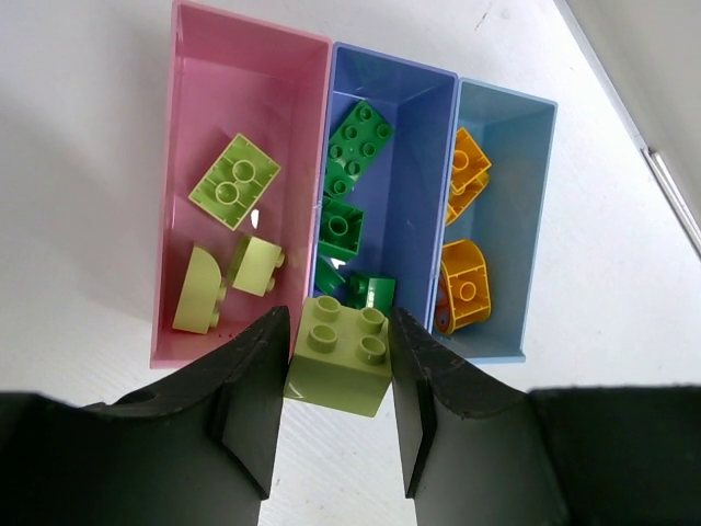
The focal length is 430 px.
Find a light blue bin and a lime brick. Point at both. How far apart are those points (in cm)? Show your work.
Light blue bin: pixel (525, 219), depth ≈ 28.4 cm
Lime brick: pixel (341, 355), depth ≈ 13.0 cm
Offset across the image ≈ 13.2 cm
Depth offset = 28.4 − 13.0 = 15.4 cm
Straight-line distance = √(offset across the image² + depth offset²) = √(13.2² + 15.4²) = 20.3 cm
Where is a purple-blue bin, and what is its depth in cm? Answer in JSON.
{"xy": [415, 164], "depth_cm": 27.4}
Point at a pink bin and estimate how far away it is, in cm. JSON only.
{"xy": [236, 99], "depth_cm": 26.2}
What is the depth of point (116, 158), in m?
0.247
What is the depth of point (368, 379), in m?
0.128
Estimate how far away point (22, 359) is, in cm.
24.3
